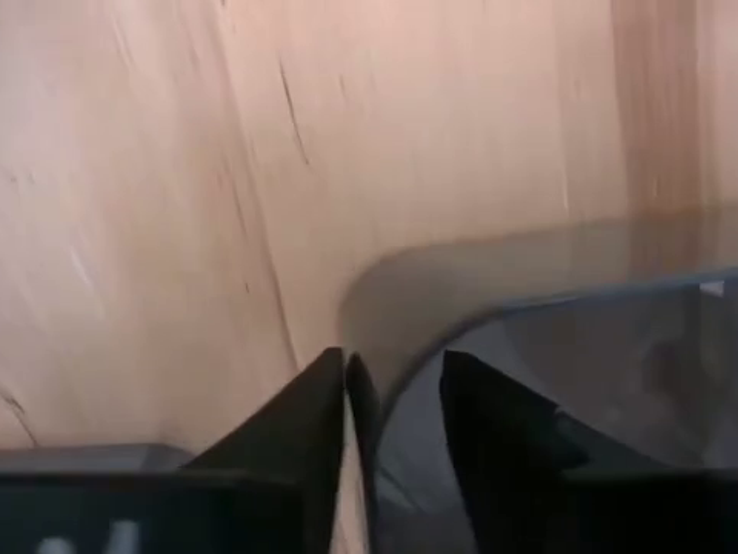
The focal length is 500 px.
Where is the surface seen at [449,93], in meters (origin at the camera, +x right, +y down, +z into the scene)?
(0.023, -0.053, 0.145)

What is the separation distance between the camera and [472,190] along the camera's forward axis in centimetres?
15.3

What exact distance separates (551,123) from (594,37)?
0.092ft

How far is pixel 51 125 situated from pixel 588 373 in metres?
0.167

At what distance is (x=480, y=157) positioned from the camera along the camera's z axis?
151 millimetres

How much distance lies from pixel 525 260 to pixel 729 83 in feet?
0.302

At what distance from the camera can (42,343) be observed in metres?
0.135

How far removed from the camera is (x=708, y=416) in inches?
6.48

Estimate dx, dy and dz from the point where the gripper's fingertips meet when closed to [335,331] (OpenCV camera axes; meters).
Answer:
(-0.017, -0.002, 0.043)

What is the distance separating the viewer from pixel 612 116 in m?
0.157

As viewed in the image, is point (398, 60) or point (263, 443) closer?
point (263, 443)

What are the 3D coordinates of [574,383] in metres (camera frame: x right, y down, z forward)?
(0.063, 0.033, 0.155)

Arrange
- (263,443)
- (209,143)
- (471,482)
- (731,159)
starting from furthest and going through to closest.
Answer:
(731,159) → (209,143) → (471,482) → (263,443)

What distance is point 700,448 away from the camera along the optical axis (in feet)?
0.555

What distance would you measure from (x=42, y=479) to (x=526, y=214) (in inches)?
5.79

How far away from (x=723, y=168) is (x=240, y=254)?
0.161 metres

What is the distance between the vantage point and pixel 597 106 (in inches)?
6.12

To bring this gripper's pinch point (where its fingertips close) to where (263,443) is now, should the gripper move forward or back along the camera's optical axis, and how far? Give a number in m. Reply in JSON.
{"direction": "back", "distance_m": 0.046}

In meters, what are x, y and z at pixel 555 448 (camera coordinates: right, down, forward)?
(0.024, 0.022, 0.064)

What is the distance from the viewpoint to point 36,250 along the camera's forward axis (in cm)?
13.0

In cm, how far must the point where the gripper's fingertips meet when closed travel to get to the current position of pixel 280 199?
6.1

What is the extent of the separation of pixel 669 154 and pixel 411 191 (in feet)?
0.288

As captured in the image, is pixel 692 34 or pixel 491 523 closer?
pixel 491 523

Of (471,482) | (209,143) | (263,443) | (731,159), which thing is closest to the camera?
(263,443)

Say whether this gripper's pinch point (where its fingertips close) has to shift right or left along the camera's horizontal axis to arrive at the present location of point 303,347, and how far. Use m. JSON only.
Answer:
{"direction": "left", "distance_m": 0.027}

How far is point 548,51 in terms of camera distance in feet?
0.486
